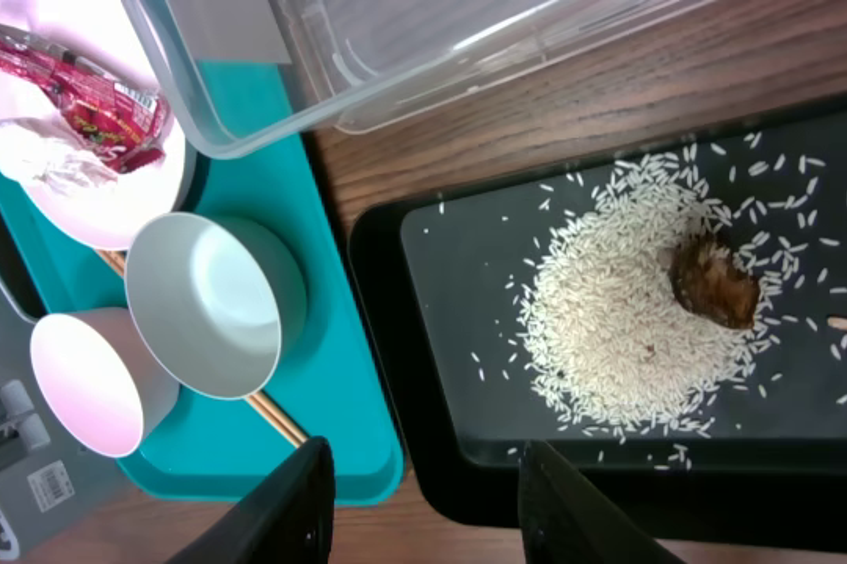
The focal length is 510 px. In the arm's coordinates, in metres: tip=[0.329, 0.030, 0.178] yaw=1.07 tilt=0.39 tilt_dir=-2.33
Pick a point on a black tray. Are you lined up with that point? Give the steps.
Black tray: at (824, 461)
Going straight down, the gripper lands at: (559, 239)
Error right in the picture ~ 0.133 m
Error up in the picture ~ -0.095 m
Picture right, in the arm's axes = (cos(yaw), sin(yaw)) = (cos(1.07), sin(1.07)) = (0.480, 0.877)
Picture up, in the arm's axes = (-sin(yaw), cos(yaw)) = (-0.877, 0.480)
Move = error right * picture right + error up * picture up = 0.133 * (0.480, 0.877) + (-0.095) * (-0.877, 0.480) = (0.147, 0.071) m
Goal = tip + move = (0.329, 0.030) + (0.147, 0.071) = (0.476, 0.101) m
Length of the move = sqrt(0.147**2 + 0.071**2) = 0.163 m
Lined up (within 0.02 m)? 0.163 >= 0.02, so no
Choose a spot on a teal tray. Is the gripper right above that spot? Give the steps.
Teal tray: at (214, 448)
Going straight down, the gripper lands at: (559, 239)
Error right in the picture ~ -0.261 m
Error up in the picture ~ -0.206 m
Picture right, in the arm's axes = (cos(yaw), sin(yaw)) = (cos(1.07), sin(1.07)) = (0.480, 0.877)
Picture up, in the arm's axes = (-sin(yaw), cos(yaw)) = (-0.877, 0.480)
Move = error right * picture right + error up * picture up = -0.261 * (0.480, 0.877) + (-0.206) * (-0.877, 0.480) = (0.055, -0.328) m
Goal = tip + move = (0.329, 0.030) + (0.055, -0.328) = (0.384, -0.298) m
Length of the move = sqrt(0.055**2 + (-0.328)**2) = 0.333 m
Lined up (within 0.02 m)? 0.333 >= 0.02, so no
